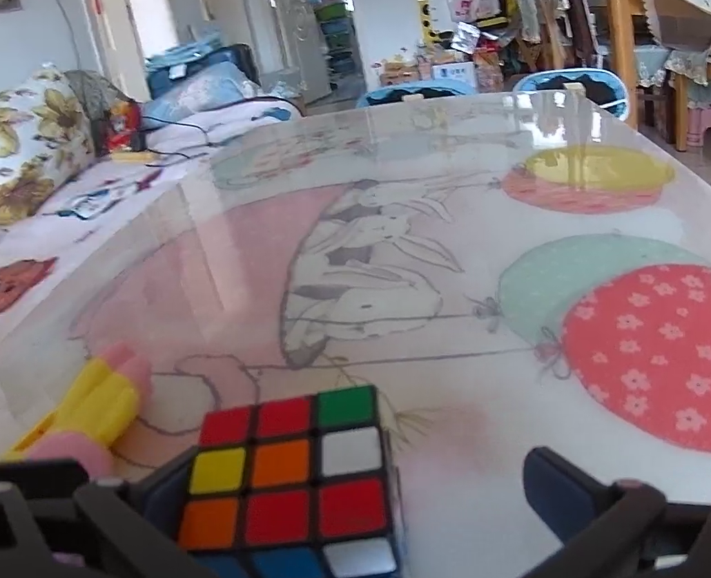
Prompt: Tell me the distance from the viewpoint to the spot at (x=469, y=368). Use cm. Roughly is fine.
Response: Looks like 20 cm.

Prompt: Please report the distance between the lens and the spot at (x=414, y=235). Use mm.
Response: About 326 mm from the camera.

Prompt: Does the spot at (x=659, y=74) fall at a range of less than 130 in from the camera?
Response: yes

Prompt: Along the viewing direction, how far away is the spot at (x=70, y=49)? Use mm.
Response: It's roughly 1608 mm from the lens.

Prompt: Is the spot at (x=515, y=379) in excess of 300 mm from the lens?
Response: no

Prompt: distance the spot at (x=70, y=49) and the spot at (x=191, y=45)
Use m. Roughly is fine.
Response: About 0.51 m.

